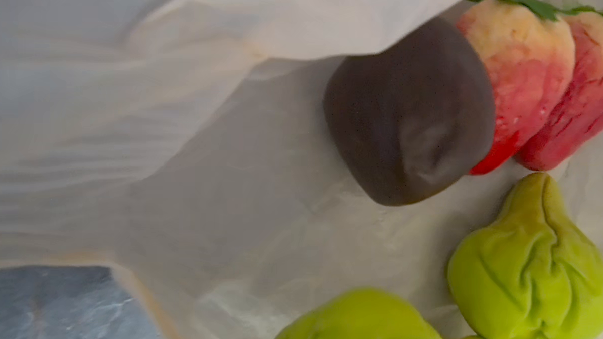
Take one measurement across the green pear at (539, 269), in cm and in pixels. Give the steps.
Real span ≈ 7.2 cm
Opposite edges: (464, 317), (589, 239)
Span in the image = √((589 - 464)² + (317 - 239)²) = 147 px
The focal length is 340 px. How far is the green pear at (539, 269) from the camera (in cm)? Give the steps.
Distance from the camera = focal length · real span / span in the image = 340 · 7.2 / 147 = 16.7 cm
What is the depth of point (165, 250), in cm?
12.9
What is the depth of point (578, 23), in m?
0.16
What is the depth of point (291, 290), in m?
0.15
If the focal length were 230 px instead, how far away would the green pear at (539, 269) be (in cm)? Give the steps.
Distance from the camera = focal length · real span / span in the image = 230 · 7.2 / 147 = 11.3 cm
